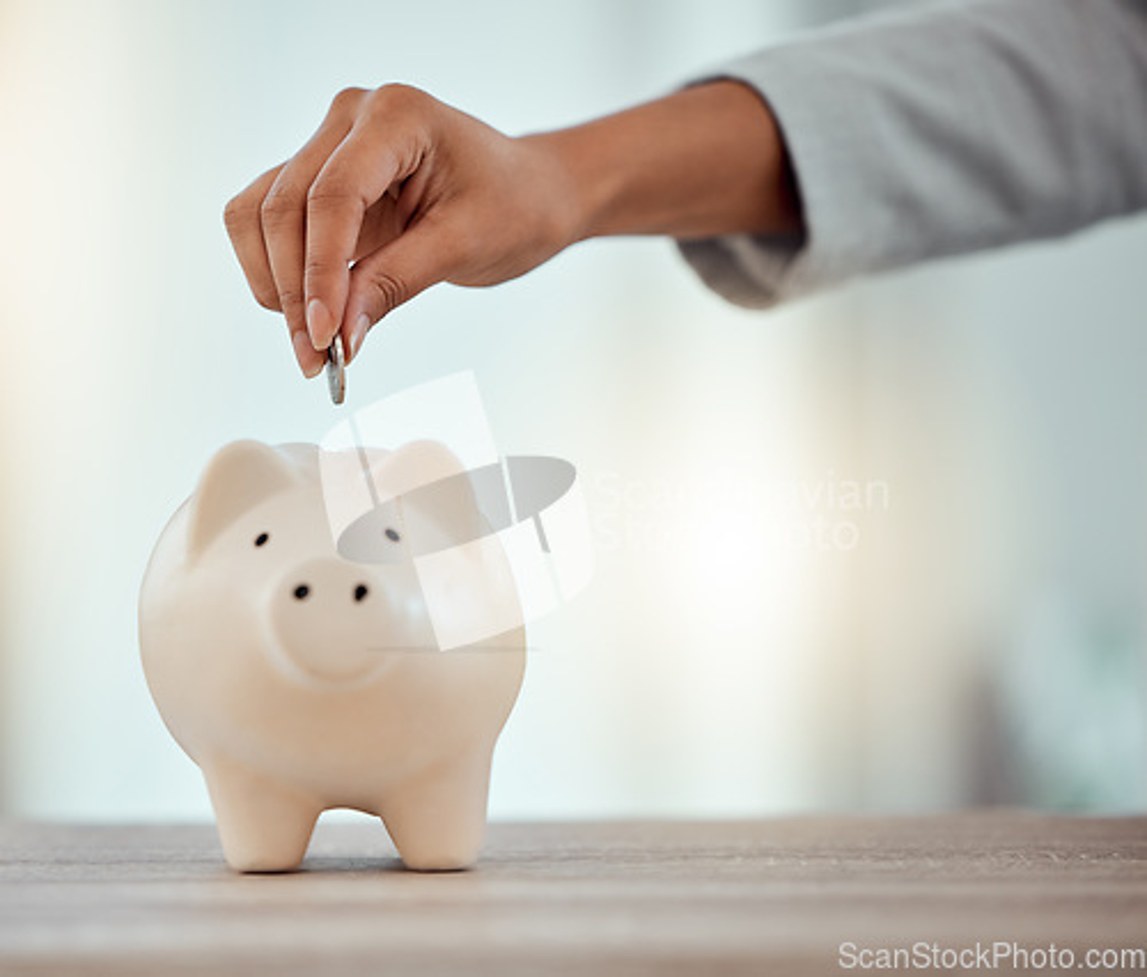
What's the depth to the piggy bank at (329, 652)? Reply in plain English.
In this image, the depth of the piggy bank at (329, 652) is roughly 66.3 cm.
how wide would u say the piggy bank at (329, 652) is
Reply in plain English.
For the piggy bank at (329, 652), the width is 11.1 cm.
